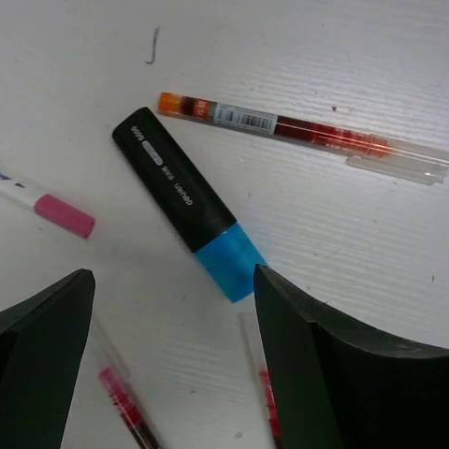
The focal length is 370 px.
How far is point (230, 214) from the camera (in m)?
0.18
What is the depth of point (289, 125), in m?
0.17
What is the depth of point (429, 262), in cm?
17.9
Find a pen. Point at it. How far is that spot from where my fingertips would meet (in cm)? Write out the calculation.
Where the fingertips would meet: pixel (173, 275), depth ≈ 14.9 cm
Pen: pixel (376, 153), depth ≈ 17.2 cm
Forward = object depth - fingertip depth = 17.2 - 14.9 = 2.3 cm
Right of the fingertips ≈ 9.5 cm
Down from the fingertips ≈ -5.4 cm
Distance = √(forward² + right² + down²) = √(2.3² + 9.5² + (-5.4)²) = 11.2 cm
